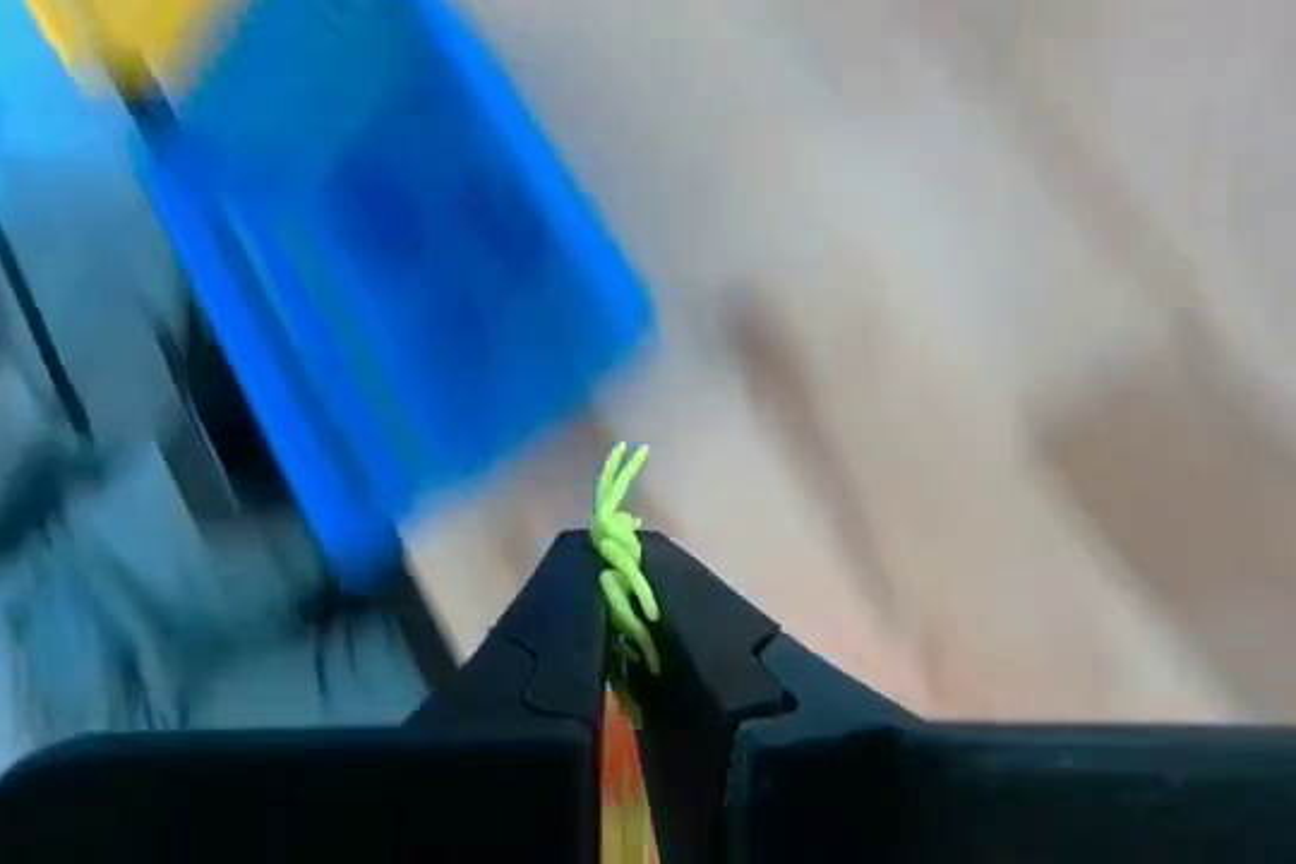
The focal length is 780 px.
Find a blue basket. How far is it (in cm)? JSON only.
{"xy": [421, 291], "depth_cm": 26.5}
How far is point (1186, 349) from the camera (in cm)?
16.2
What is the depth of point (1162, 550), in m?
0.17
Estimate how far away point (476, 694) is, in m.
0.06
